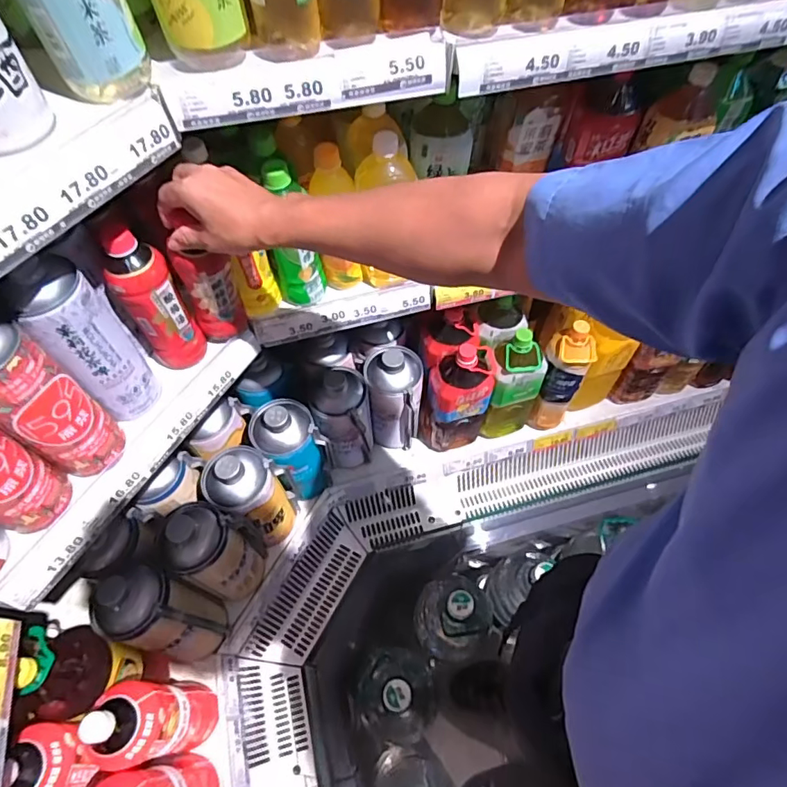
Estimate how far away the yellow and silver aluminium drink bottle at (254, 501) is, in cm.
86.5
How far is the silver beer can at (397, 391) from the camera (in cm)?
97.8
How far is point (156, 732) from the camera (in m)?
0.643
